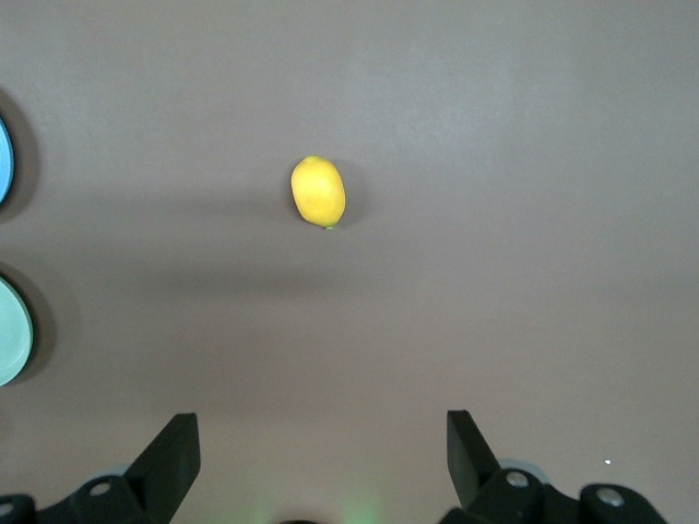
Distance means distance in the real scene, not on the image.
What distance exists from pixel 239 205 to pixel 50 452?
1.641 feet

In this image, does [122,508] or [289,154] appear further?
[289,154]

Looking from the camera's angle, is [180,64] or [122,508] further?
[180,64]

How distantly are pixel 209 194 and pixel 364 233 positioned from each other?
0.681 ft

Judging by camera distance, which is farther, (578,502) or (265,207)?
(265,207)

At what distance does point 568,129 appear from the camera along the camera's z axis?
523mm

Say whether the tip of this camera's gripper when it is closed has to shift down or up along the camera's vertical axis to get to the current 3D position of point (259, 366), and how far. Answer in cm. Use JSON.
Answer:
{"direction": "down", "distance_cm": 8.8}

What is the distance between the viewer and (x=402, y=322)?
59.2cm

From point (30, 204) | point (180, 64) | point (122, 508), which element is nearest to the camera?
point (122, 508)

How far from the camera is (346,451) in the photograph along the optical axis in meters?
0.646

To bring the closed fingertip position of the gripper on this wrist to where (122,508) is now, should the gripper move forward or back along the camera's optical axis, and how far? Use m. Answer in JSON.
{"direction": "back", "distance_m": 0.069}

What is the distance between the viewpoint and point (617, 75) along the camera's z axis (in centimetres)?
50.6

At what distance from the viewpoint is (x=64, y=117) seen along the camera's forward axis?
52.3 centimetres

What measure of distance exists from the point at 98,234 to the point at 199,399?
0.273 metres

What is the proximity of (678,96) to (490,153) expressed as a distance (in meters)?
0.234

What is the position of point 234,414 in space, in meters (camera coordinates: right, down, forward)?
(-0.177, 0.226, 0.631)

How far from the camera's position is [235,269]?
57.3 centimetres

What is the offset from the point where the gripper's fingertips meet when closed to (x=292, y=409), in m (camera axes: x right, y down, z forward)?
(-0.079, 0.158, 0.464)

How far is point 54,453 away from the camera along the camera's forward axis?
2.138 feet

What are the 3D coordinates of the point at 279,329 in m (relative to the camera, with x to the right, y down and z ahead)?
(-0.103, 0.092, 0.595)

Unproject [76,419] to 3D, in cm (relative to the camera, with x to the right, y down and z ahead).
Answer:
(-41.8, 23.7, 63.6)

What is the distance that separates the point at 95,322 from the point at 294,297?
287mm

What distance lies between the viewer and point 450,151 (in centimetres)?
53.1

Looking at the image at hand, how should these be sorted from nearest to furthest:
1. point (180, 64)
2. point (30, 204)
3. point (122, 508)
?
1. point (122, 508)
2. point (180, 64)
3. point (30, 204)

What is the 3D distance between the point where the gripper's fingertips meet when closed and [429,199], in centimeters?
42.4

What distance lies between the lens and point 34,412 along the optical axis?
2.075 ft

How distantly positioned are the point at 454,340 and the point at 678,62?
43.7cm
